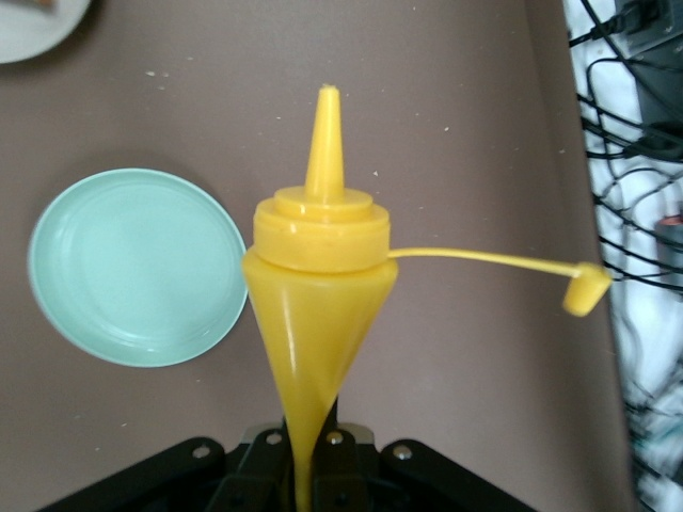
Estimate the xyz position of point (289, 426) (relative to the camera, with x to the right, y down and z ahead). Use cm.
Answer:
(-1.6, 4.9, 12.0)

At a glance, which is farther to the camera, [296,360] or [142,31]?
[142,31]

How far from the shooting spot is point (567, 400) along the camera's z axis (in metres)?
0.55

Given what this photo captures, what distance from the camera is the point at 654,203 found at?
49.1 cm

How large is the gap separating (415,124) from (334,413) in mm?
353

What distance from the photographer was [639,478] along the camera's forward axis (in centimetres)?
60.2

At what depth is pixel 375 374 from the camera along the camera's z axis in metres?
0.49

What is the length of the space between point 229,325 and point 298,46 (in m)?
0.28

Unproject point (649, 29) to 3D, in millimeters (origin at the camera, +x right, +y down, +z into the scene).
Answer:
(308, -231, 414)

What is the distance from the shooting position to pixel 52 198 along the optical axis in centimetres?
38.9

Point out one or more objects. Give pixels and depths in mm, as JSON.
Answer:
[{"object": "yellow plastic squeeze bottle", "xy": [316, 288], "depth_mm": 104}]

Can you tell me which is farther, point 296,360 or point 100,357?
point 100,357

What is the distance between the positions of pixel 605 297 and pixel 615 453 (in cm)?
25.0

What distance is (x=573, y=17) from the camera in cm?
42.7

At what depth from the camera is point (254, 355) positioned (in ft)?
1.52

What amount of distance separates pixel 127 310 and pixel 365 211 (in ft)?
1.29

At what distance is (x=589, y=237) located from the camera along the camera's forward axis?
49.3 cm

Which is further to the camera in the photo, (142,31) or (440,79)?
(440,79)
